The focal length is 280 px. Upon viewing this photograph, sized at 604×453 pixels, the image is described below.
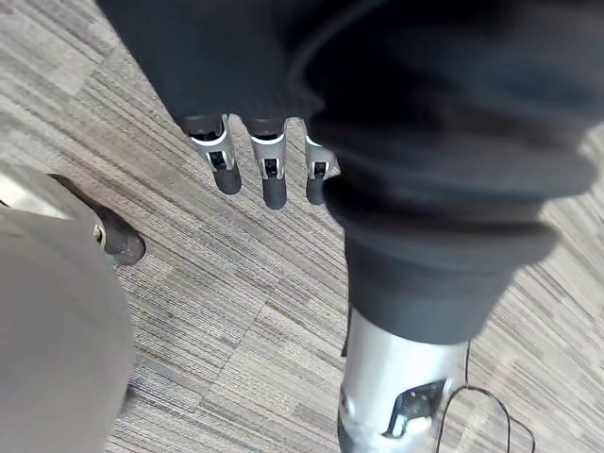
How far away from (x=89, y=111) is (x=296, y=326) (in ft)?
1.649

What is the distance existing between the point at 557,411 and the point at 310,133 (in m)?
1.117

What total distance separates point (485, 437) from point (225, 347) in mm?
688

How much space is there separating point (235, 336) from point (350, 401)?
0.491m

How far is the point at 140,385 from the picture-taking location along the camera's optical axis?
0.490 meters

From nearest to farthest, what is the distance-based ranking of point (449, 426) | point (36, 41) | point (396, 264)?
point (396, 264) < point (36, 41) < point (449, 426)

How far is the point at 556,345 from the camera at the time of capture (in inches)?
30.21

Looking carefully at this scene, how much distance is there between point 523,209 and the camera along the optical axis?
0.058 meters

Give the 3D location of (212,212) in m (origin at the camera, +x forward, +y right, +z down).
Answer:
(0.506, -0.175, -0.041)

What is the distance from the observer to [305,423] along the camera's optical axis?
1.887ft

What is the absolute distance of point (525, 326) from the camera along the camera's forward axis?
2.378ft

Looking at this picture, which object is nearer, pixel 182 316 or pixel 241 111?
pixel 241 111

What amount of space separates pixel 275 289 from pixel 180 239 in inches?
7.54

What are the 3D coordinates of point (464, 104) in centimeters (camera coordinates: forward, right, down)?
(4.8, 2.6, -2.2)

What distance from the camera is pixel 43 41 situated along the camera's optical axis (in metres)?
0.419

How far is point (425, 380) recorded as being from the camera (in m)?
0.070

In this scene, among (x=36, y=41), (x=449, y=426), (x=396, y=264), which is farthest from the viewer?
(x=449, y=426)

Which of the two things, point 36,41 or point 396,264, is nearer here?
point 396,264

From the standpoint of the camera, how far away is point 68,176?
44.0 centimetres

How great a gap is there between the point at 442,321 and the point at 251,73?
73 mm

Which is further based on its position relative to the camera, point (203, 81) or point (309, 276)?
point (309, 276)

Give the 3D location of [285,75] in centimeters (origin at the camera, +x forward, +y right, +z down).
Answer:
(6.5, -0.6, -3.7)

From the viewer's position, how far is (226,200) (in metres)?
0.511
